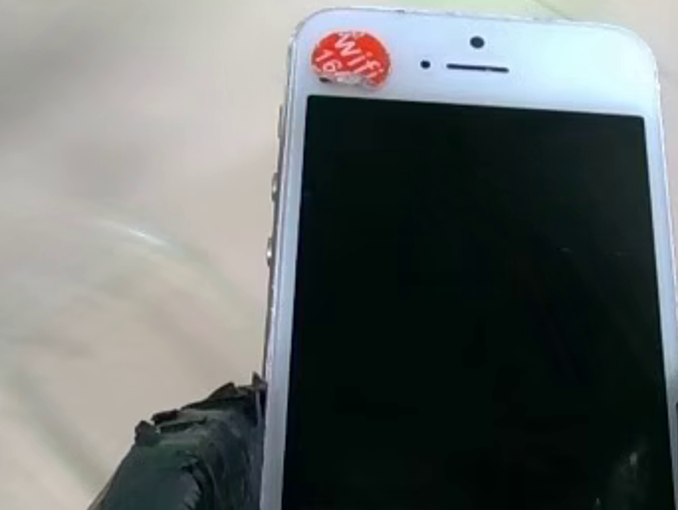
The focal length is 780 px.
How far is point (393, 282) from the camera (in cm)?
10.3
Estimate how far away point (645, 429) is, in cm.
9.7
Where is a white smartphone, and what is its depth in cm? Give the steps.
Position in the image: (476, 417)
Endpoints: (268, 419), (675, 419)
Size in pixels = 675 − 268 = 407 px
True size ≈ 5.1 cm
Depth = focal length × true size / size in pixels = 780 × 5.1 / 407 = 9.8 cm
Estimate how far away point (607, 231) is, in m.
0.108
